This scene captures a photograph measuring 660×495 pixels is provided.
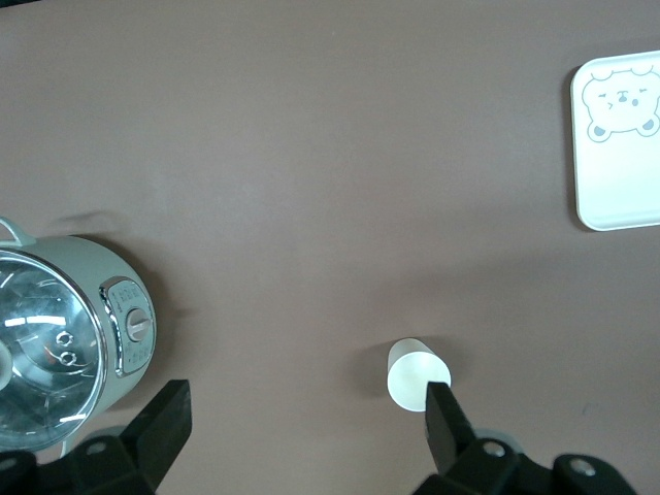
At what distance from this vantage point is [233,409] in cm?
58.4

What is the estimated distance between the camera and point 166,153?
0.55 m

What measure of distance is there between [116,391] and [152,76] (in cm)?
41.2

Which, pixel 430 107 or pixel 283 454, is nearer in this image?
pixel 430 107

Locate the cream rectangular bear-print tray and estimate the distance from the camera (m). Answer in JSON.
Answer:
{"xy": [618, 145], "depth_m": 0.523}

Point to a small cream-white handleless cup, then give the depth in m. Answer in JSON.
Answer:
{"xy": [416, 376], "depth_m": 0.481}

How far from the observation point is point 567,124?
1.722 ft

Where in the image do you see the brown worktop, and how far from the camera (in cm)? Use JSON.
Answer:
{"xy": [310, 155], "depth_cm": 54.1}

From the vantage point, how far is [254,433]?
58.7 centimetres

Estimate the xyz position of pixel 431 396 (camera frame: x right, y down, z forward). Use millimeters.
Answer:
(34, 50, 139)

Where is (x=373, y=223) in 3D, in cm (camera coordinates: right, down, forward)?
(5.5, -3.9, 54.8)

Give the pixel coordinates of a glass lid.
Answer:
(61, 341)

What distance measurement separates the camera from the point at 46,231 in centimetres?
56.6

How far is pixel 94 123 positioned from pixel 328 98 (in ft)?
1.07

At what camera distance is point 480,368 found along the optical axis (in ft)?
1.85

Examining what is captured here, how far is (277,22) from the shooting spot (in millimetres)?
524

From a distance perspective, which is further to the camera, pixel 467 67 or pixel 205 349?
pixel 205 349

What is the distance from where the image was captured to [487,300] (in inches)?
21.78

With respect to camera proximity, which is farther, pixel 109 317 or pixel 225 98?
pixel 225 98

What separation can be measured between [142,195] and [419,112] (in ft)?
1.30

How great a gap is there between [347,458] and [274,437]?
0.363 ft
